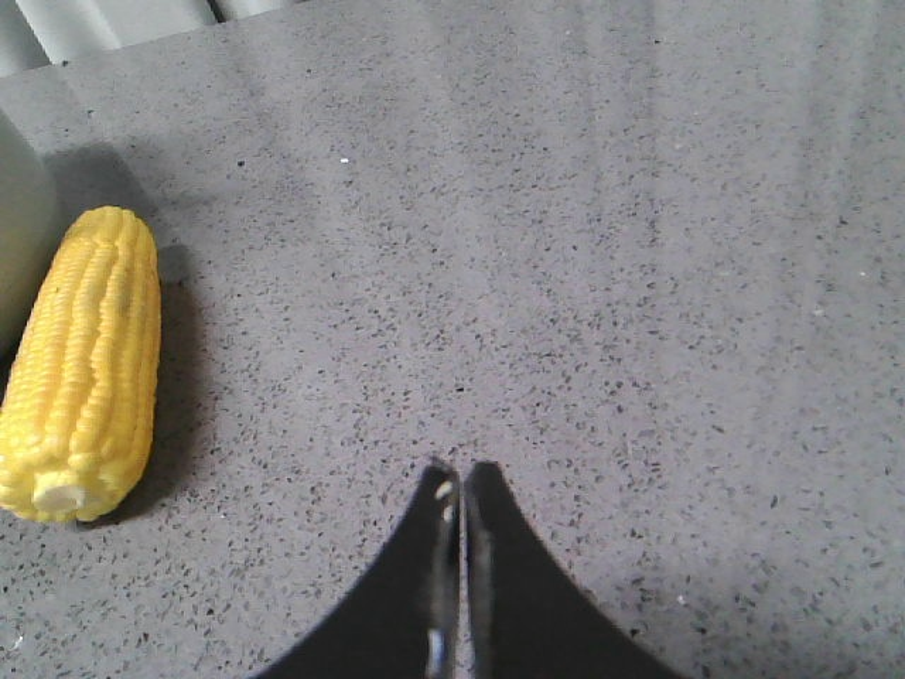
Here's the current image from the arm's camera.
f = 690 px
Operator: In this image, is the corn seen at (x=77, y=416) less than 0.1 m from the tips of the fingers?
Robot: no
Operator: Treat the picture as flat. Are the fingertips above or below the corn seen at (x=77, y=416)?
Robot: below
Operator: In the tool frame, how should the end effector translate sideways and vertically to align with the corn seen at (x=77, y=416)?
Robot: 0.123 m left; 0.037 m down
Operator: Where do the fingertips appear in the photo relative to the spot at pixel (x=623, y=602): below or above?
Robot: above
